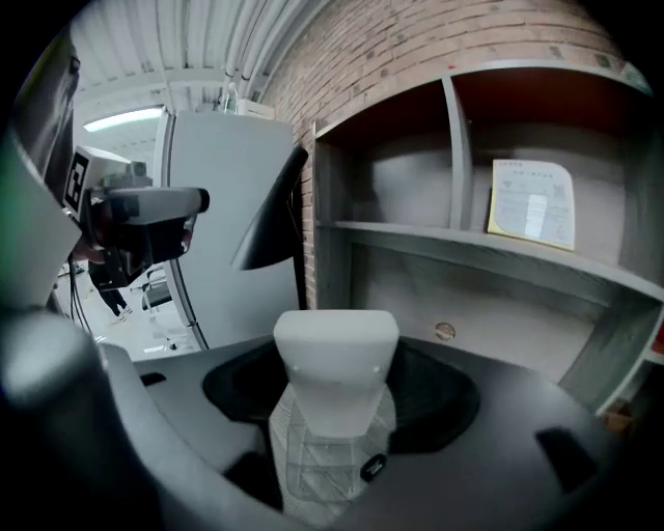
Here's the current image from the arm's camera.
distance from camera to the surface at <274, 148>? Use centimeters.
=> 55.6 centimeters.
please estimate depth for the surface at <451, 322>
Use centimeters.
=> 28.8 centimeters.
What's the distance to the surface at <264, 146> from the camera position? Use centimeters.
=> 52.7 centimeters.
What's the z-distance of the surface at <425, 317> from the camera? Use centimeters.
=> 33.7 centimeters.
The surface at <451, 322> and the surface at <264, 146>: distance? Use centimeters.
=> 86.3 centimeters.
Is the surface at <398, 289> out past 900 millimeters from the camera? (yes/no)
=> No.
